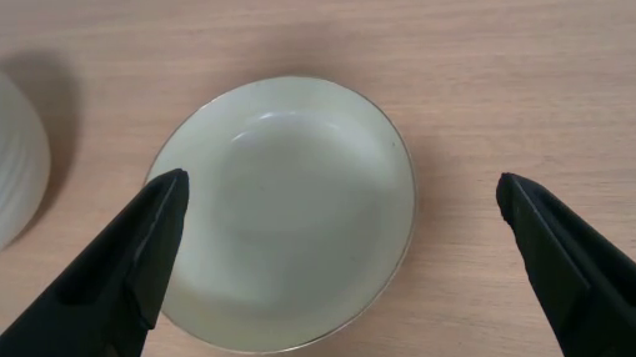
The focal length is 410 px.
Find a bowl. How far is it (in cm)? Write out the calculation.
Position in the image: (290, 152)
Opposite edges: (269, 79), (300, 346)
Size in pixels = sqrt((300 - 269)^2 + (346 - 79)^2) = 269 px
Physical size ≈ 13.9 cm
Depth = focal length * physical size / size in pixels = 410 * 13.9 / 269 = 21.2 cm
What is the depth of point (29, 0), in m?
0.38
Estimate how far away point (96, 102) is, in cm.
28.7
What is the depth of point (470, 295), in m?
0.17
